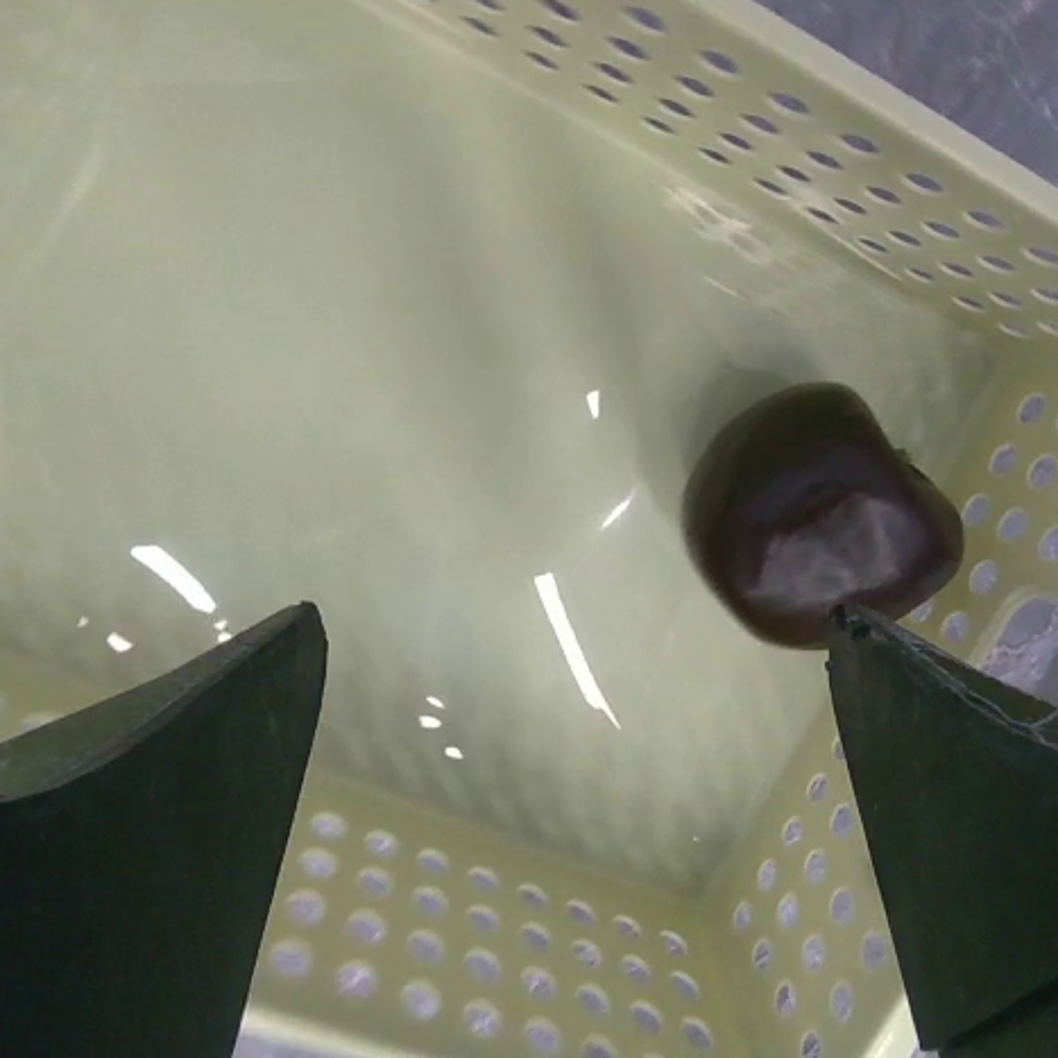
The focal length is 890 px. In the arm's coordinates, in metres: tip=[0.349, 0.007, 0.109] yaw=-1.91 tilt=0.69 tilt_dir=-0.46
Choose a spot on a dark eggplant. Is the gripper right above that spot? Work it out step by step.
Dark eggplant: at (807, 515)
Spot straight below the gripper: (539, 510)
Offset right in the image ≈ 0.057 m
Offset up in the image ≈ 0.007 m
Image right, in the arm's axes = (cos(yaw), sin(yaw)) = (cos(-1.91), sin(-1.91)) = (-0.333, -0.943)
Image up, in the arm's axes = (-sin(yaw), cos(yaw)) = (0.943, -0.333)
Move = offset right × image right + offset up × image up = 0.057 × (-0.333, -0.943) + 0.007 × (0.943, -0.333) = (-0.012, -0.056) m
Goal = tip + move = (0.349, 0.007) + (-0.012, -0.056) = (0.337, -0.049) m
Length of the move = √((-0.012)² + (-0.056)²) = 0.057 m
Lined up (within 0.02 m)? 0.057 ≥ 0.02, so no
